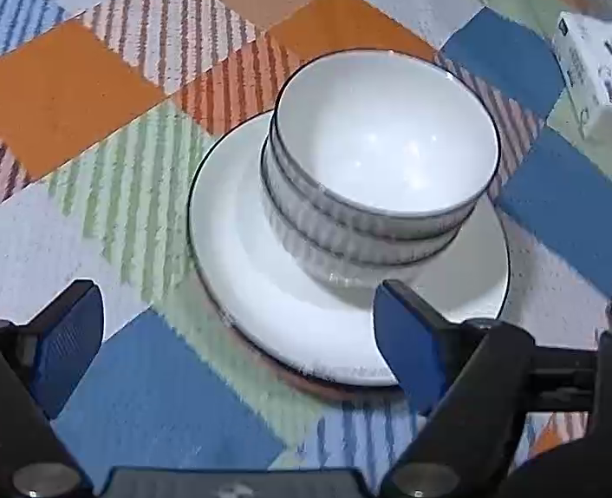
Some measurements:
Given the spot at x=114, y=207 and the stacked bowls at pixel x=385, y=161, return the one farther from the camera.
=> The spot at x=114, y=207, by depth.
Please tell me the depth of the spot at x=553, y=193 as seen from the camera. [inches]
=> 20.6 inches.
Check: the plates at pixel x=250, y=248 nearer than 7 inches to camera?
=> nope
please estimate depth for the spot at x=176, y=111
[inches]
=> 19.0 inches, roughly.
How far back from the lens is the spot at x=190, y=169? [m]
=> That's 0.456 metres.
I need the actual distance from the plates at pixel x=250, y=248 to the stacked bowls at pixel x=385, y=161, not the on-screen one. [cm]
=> Looks like 10.1 centimetres.
